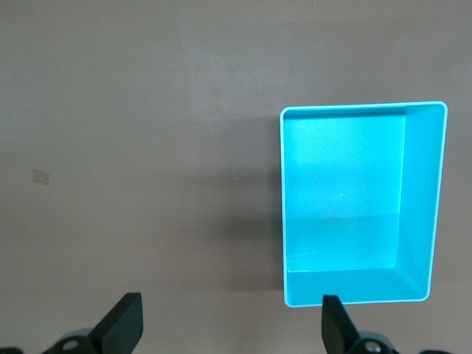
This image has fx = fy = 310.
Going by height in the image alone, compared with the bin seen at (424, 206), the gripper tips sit lower.
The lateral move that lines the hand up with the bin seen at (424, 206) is 11 inches right.
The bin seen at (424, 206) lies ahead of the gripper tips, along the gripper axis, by 13 inches.
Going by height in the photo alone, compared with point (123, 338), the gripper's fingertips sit higher.
